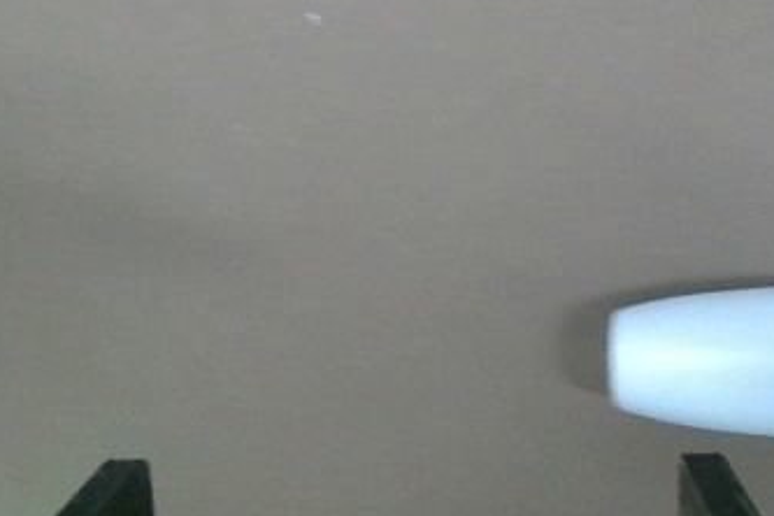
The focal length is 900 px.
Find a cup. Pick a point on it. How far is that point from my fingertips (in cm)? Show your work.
Where the fingertips would meet: pixel (420, 515), depth ~ 16.4 cm
Cup: pixel (740, 361), depth ~ 44.4 cm
Ahead = object depth - fingertip depth = 44.4 - 16.4 = 28.0 cm
Right of the fingertips ~ 14.0 cm
Down from the fingertips ~ 3.0 cm
Straight-line distance = sqrt(ahead**2 + right**2 + down**2) = sqrt(28.0**2 + 14.0**2 + 3.0**2) = 31.4 cm
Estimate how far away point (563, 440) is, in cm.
52.8
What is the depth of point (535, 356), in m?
0.52
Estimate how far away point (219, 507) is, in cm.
56.9
